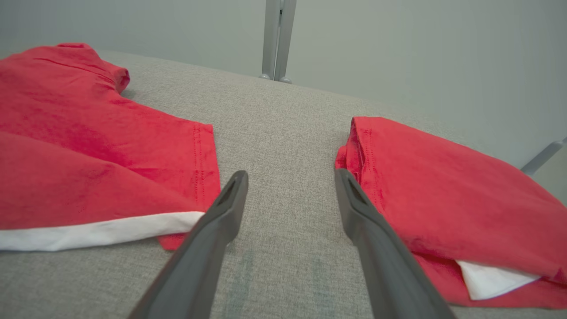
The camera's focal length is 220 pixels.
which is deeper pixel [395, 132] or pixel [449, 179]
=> The more distant is pixel [395, 132].
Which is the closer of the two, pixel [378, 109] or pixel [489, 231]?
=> Pixel [489, 231] is the nearer one.
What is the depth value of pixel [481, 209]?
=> 0.171 meters or so.
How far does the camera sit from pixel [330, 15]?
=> It's about 0.543 meters away.
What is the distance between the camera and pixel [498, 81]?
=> Around 0.575 meters.
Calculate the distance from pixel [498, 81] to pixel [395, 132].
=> The distance is about 0.623 meters.
